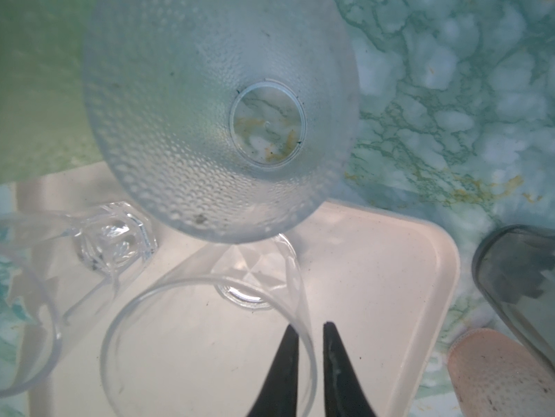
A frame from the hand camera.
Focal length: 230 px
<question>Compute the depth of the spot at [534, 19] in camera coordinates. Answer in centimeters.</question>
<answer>roughly 10.9 centimeters</answer>
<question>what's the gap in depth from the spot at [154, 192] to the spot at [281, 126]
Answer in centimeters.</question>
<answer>roughly 6.2 centimeters</answer>
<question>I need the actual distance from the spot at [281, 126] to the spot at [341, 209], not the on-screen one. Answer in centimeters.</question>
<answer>roughly 6.0 centimeters</answer>
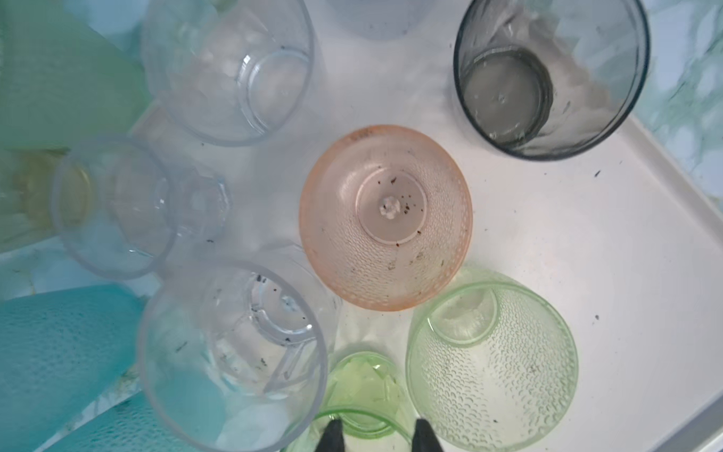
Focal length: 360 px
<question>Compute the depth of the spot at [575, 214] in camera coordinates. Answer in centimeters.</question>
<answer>roughly 21.4 centimeters</answer>
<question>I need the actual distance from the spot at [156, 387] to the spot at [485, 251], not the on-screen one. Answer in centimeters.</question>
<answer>roughly 18.8 centimeters</answer>
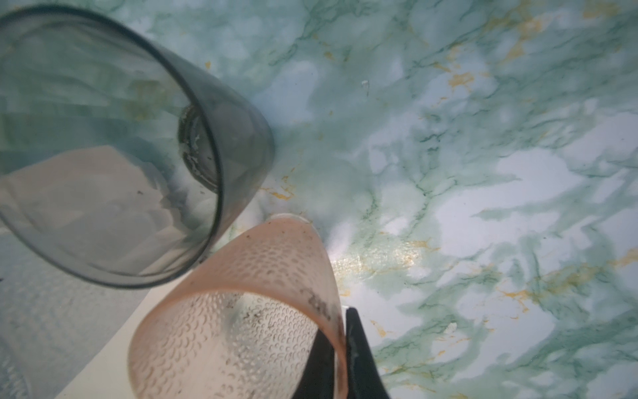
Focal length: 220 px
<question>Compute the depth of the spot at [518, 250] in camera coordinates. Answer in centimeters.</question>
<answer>roughly 14.8 centimeters</answer>
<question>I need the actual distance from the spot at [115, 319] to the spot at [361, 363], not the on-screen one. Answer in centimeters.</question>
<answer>roughly 13.0 centimeters</answer>
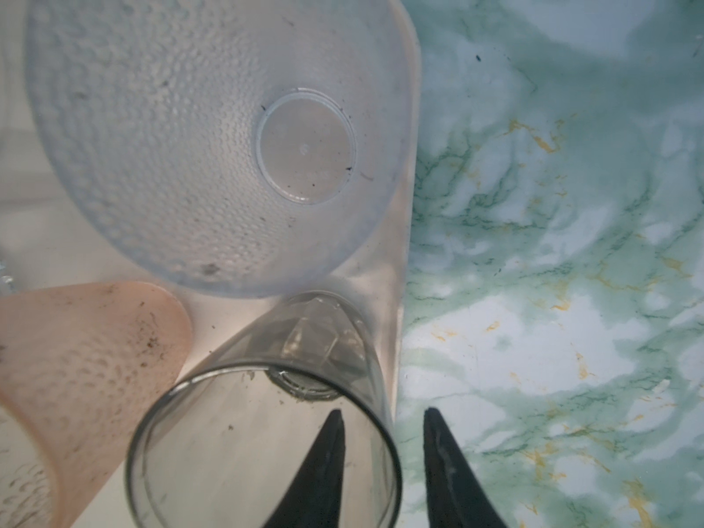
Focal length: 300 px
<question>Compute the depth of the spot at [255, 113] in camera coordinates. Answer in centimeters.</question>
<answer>roughly 12.9 centimeters</answer>
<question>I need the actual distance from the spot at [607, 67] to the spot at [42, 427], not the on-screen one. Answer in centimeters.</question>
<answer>roughly 23.1 centimeters</answer>
